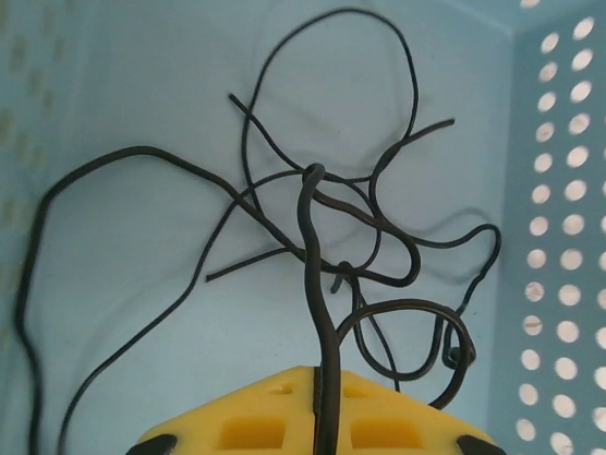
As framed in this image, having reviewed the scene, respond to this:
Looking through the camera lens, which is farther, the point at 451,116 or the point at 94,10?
the point at 451,116

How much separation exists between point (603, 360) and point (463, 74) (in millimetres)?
134

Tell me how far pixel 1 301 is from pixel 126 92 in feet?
0.235

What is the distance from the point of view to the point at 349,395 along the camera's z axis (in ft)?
0.252

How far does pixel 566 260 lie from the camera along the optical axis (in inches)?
6.92

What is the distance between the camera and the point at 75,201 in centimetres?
13.2

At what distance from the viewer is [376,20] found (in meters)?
0.179

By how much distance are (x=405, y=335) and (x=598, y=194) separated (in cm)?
9.7

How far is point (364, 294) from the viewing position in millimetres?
174

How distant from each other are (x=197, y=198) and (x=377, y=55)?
0.097m

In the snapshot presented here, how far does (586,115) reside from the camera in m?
0.177

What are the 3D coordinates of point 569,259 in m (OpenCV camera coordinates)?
(0.111, 0.013, 0.175)

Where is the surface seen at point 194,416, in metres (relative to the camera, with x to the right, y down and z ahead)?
(-0.018, 0.031, 0.070)

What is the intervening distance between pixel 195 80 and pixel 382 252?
0.317ft

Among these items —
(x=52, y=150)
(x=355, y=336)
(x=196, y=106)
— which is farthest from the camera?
(x=355, y=336)

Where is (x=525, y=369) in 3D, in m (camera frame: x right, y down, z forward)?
(0.098, 0.062, 0.185)

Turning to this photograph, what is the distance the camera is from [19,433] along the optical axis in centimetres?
12.4

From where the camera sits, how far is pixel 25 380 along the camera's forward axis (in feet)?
0.408

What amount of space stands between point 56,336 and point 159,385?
3.5 cm

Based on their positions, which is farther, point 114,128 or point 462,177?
point 462,177

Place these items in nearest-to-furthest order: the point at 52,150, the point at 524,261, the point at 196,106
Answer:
the point at 52,150
the point at 196,106
the point at 524,261

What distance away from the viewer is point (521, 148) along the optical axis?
0.659 feet
